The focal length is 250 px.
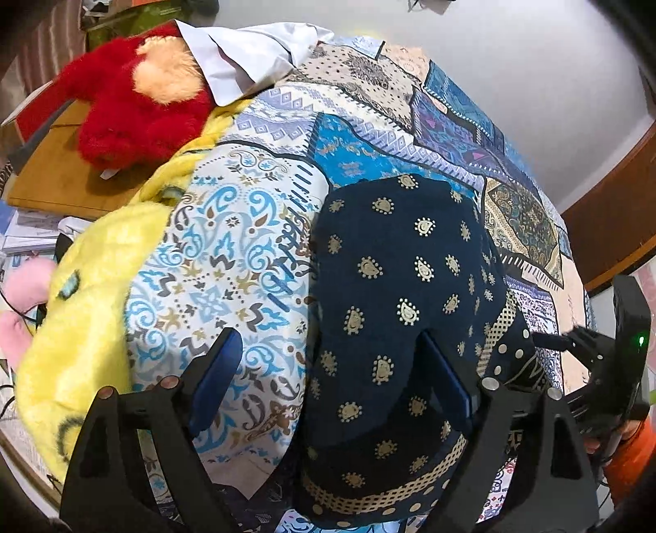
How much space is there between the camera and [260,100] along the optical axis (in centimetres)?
25.3

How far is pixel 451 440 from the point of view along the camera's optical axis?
0.095 m

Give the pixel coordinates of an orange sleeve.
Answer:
(631, 451)

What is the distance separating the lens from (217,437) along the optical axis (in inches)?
3.57

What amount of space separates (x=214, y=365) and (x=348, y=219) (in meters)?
0.094

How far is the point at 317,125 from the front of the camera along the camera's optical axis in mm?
236

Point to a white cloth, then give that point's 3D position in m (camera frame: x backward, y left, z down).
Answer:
(254, 53), at (-0.291, 0.122, -0.345)

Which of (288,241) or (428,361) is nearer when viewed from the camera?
(428,361)

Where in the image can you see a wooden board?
[61,176]

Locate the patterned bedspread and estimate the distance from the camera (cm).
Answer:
[229, 254], 13.9 cm

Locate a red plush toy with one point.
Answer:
(135,106)

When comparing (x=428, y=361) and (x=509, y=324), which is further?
(x=509, y=324)

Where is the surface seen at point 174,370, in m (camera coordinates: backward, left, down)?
(-0.096, 0.073, 0.051)

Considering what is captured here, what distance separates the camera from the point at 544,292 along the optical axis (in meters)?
0.280

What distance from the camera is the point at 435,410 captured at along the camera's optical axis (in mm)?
96

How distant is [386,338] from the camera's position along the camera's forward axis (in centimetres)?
10.3

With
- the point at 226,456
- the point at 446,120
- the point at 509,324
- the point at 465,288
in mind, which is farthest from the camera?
the point at 446,120

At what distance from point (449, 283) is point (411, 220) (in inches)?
1.45

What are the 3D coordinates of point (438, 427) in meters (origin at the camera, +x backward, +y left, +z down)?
(-0.095, -0.053, 0.079)

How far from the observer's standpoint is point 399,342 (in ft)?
0.334

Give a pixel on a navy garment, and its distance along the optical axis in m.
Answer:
(393, 295), 0.107 m

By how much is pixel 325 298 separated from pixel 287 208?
7.1 cm
